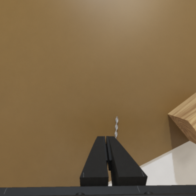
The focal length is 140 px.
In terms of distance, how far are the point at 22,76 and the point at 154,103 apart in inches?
5.83

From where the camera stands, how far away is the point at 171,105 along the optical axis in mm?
151

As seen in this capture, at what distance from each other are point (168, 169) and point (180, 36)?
143mm

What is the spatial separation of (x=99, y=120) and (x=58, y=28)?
0.360 feet

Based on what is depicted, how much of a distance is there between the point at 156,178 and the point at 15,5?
24.7 cm

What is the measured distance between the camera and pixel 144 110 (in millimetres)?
153

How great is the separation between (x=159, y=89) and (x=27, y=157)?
165mm

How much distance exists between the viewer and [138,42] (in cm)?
15.1

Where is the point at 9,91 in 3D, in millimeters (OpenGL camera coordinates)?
(-101, 7, -159)

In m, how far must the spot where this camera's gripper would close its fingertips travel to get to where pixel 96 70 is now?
0.07

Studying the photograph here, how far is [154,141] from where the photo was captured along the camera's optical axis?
0.15 m

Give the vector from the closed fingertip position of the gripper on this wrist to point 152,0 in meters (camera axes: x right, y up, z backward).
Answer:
(0.050, 0.139, -0.025)

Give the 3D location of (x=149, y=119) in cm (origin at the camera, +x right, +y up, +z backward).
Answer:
(5.5, -2.3, -15.3)

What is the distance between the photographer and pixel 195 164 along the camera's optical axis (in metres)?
0.15

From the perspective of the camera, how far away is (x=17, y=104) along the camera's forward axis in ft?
0.52

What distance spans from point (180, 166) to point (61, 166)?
0.13 m

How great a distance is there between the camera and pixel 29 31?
156 millimetres

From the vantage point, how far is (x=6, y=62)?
6.22 inches

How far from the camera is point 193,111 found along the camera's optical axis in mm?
122

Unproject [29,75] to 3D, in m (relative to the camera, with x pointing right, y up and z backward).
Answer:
(-0.076, 0.025, -0.157)
